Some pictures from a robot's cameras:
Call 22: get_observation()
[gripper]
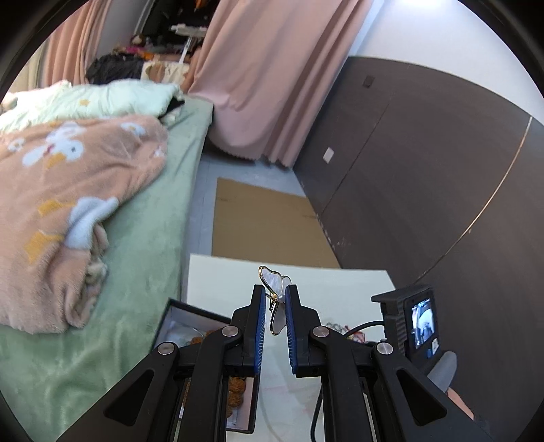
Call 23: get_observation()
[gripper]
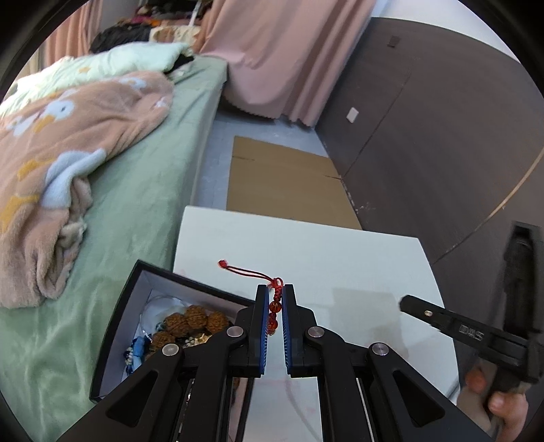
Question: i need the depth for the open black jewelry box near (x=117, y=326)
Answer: 4.2 inches

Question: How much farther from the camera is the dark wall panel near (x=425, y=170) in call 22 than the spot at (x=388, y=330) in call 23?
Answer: 17.2 inches

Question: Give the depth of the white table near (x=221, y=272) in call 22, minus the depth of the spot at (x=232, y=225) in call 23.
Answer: 2.0 inches

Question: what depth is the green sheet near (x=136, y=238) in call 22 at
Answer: 10.9 inches

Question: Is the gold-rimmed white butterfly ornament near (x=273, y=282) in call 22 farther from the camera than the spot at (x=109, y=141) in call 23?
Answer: No

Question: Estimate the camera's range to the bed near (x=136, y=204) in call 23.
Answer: 8.7 inches

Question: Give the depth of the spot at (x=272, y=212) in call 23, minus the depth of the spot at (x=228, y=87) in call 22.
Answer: -9.9 inches

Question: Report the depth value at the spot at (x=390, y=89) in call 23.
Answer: 30.6 inches

